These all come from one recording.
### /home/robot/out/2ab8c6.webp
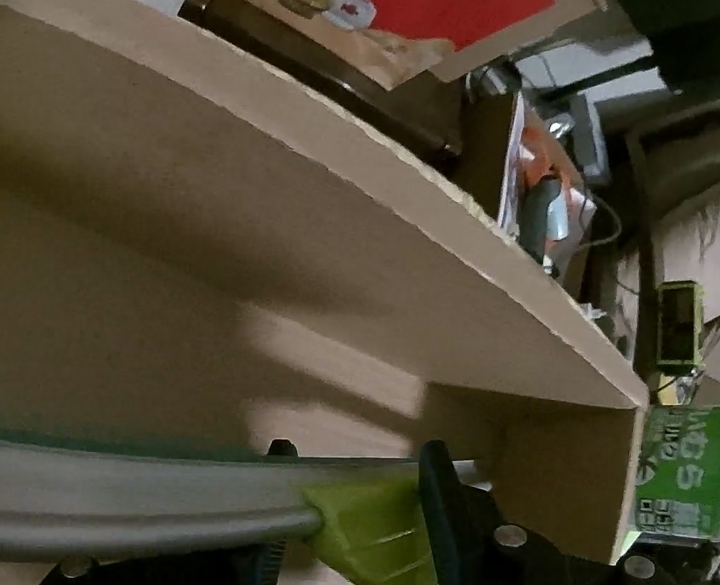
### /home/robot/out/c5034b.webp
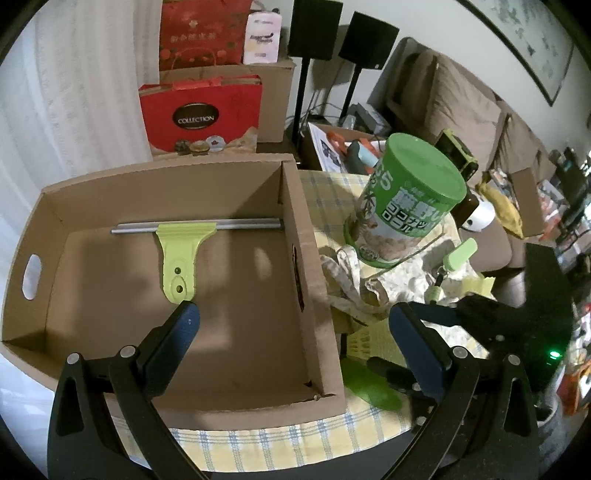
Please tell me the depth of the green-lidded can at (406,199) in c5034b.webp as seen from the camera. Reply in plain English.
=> The depth is 19.2 cm.
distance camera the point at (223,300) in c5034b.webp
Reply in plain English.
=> About 22.4 cm.
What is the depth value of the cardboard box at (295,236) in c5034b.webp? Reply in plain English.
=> Around 19.0 cm.
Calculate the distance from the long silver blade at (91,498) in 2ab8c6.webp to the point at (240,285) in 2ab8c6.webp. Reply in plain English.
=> 10.1 cm
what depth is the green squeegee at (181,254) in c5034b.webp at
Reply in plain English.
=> The depth is 21.8 cm.
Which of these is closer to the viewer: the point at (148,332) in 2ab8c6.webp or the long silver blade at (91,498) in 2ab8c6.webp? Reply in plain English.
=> Pretty sure it's the long silver blade at (91,498) in 2ab8c6.webp.
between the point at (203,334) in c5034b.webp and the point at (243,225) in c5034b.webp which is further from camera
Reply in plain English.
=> The farther one is the point at (243,225) in c5034b.webp.
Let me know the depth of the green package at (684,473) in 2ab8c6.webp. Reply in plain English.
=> 20.3 cm from the camera.
